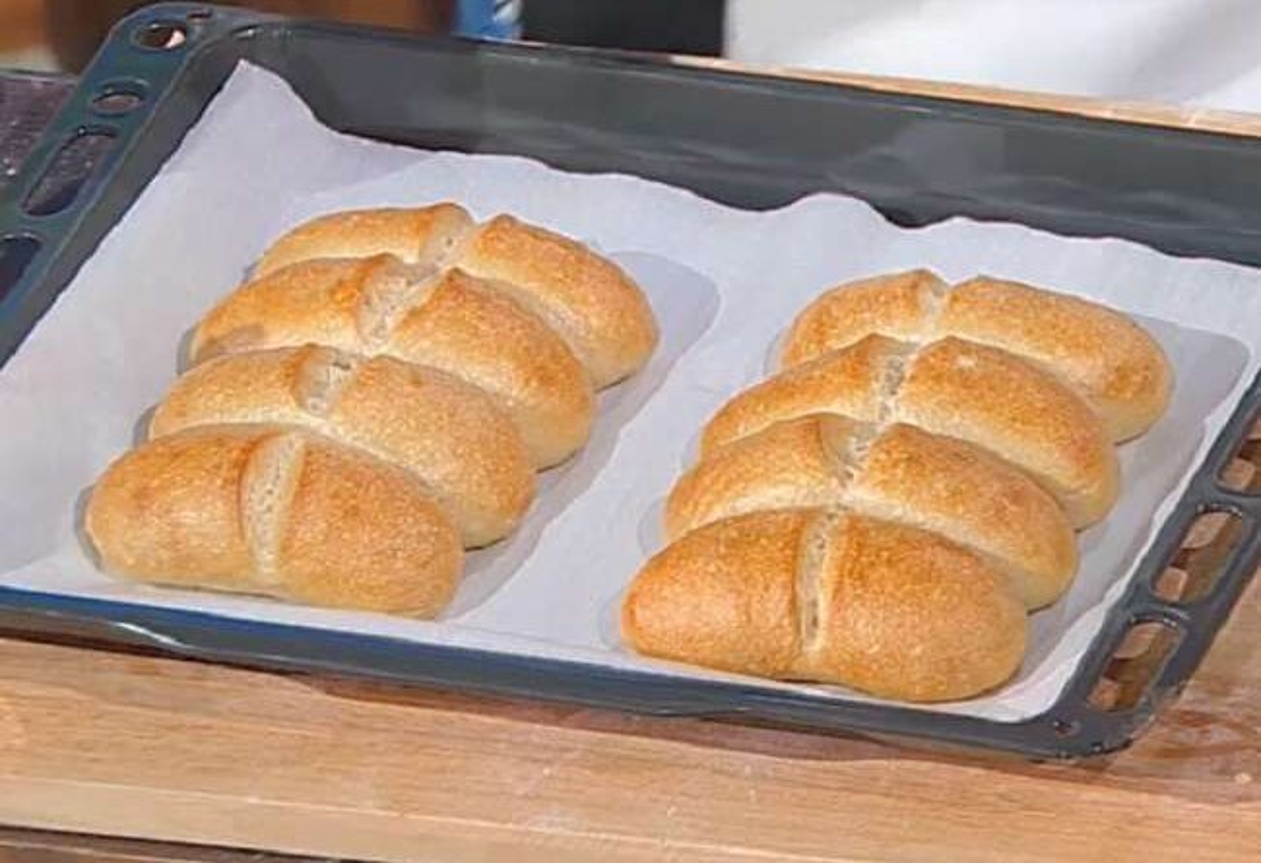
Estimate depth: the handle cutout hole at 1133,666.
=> 152 cm.
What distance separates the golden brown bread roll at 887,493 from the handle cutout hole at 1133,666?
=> 13 cm.
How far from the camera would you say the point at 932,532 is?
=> 159 cm.
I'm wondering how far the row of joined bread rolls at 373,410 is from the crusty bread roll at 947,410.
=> 23 cm.
